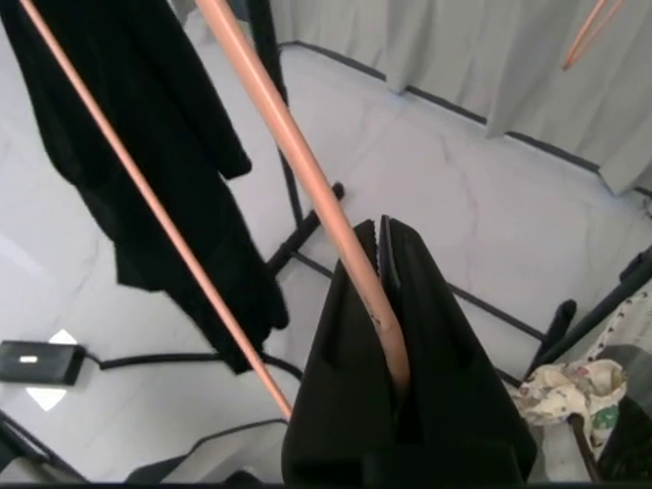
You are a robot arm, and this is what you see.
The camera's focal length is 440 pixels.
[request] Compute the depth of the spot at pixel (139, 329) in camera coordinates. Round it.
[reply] roughly 117 cm
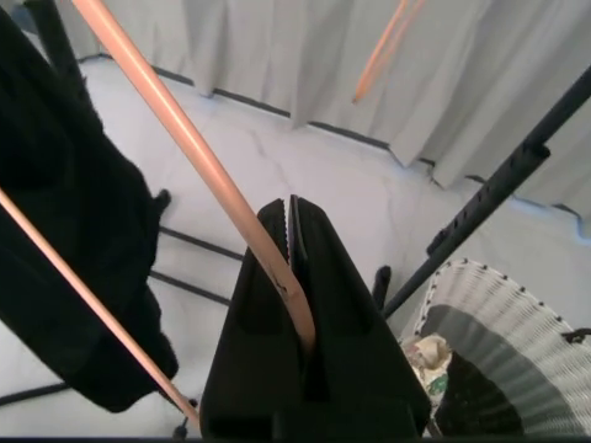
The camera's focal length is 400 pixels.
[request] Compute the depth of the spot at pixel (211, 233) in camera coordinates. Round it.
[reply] roughly 122 cm
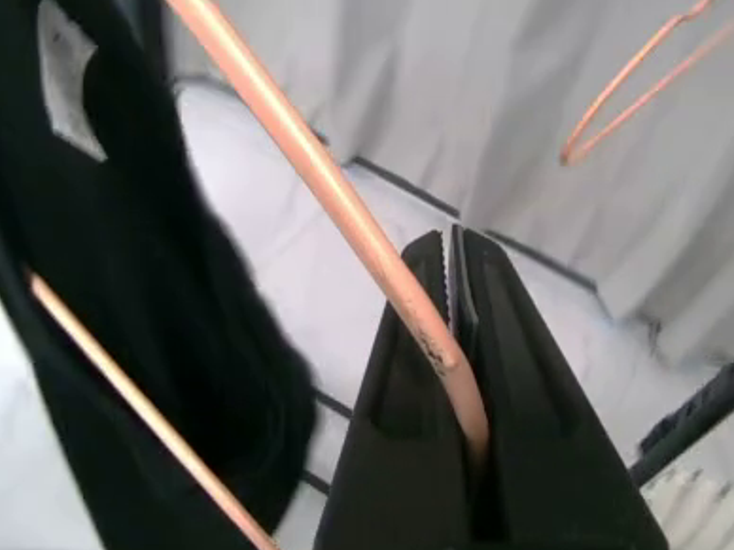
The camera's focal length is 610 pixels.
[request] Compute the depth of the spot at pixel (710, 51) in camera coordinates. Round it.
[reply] roughly 103 cm
